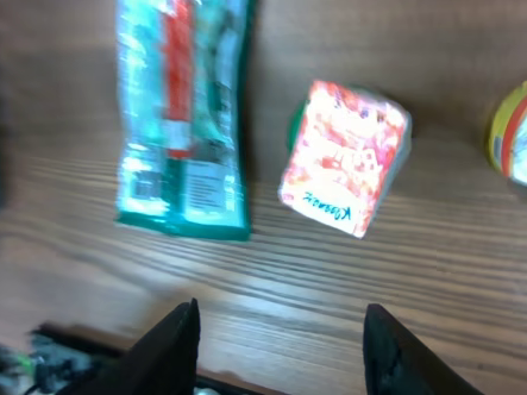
Side of the package located at (184,4) with respect to the end effector: left or right?
Easy: left.
how far do I still have to push forward to be even with the package located at (184,4)
Answer in mm.
250 mm ahead.
